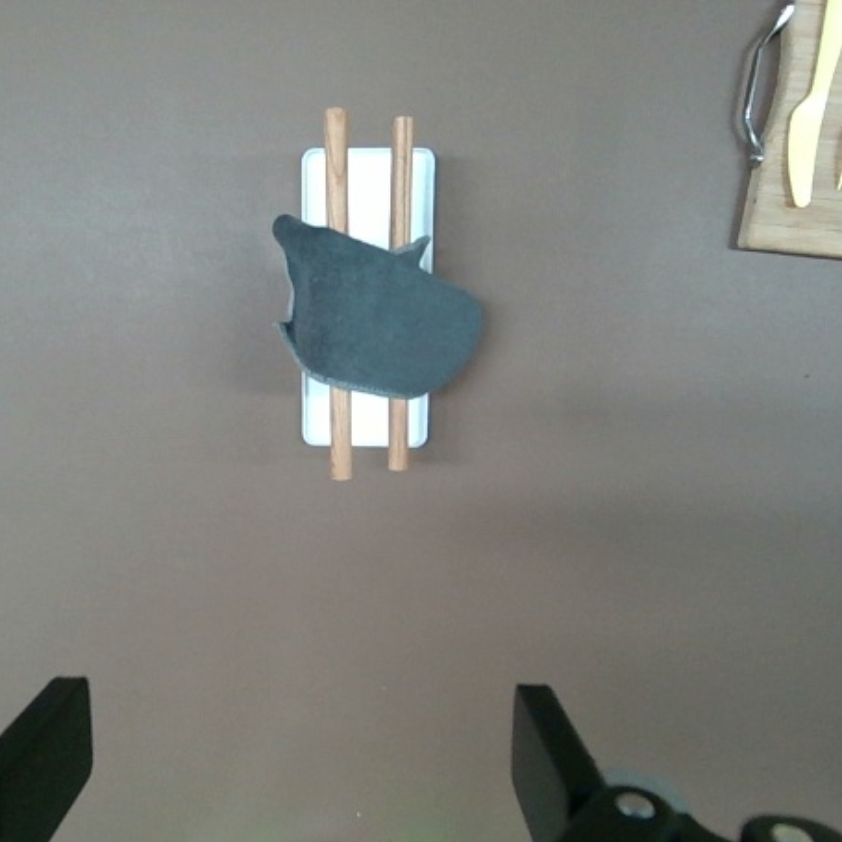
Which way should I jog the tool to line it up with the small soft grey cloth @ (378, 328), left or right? Hmm, right.
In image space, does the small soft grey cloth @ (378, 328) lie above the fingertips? Yes.
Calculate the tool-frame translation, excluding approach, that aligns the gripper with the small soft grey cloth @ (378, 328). Shift 0.03 meters right and 0.12 meters up.
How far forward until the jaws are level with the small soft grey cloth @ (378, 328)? Approx. 0.33 meters.
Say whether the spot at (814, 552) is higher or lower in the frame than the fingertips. The spot at (814, 552) is higher in the frame.
